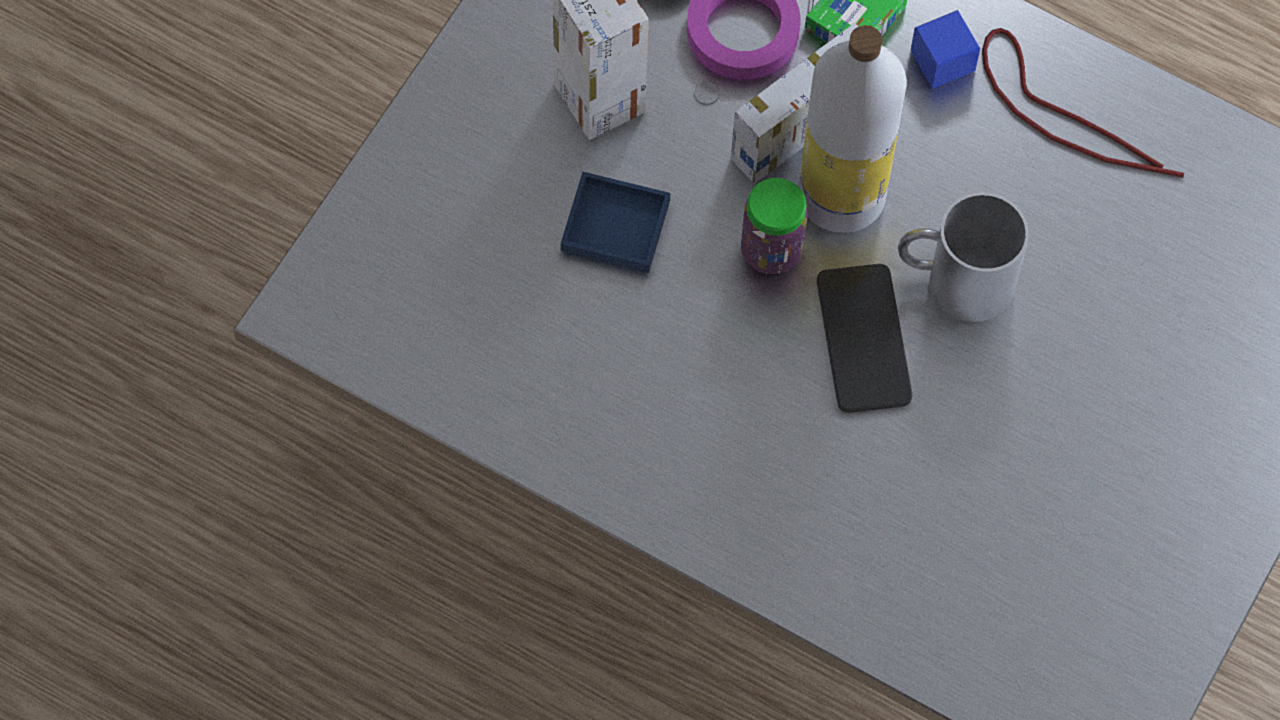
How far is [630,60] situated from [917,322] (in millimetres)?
381

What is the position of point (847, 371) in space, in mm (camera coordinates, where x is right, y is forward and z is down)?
(202, 3337, 11)

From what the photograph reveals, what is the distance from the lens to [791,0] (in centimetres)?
348.7

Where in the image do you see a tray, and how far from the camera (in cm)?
(615, 222), 340.4 cm

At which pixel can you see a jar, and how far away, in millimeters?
(774, 226), 3297 millimeters

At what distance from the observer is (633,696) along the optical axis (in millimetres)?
3854

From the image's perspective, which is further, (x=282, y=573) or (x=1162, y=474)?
(x=282, y=573)

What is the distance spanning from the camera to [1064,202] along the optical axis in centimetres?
342.5

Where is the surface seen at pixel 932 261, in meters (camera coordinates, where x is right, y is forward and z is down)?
(0.286, 3.360, -0.096)

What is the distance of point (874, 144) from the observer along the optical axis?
3243 mm

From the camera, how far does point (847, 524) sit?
328.1cm

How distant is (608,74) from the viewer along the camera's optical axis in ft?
10.961

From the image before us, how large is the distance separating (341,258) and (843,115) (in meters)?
0.536

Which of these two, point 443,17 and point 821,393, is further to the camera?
point 443,17

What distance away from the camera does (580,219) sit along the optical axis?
11.171 feet

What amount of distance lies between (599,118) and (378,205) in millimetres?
236

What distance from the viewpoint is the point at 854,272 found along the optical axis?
11.091 feet

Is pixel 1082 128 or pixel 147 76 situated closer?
pixel 1082 128

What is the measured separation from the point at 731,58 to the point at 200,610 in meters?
0.936
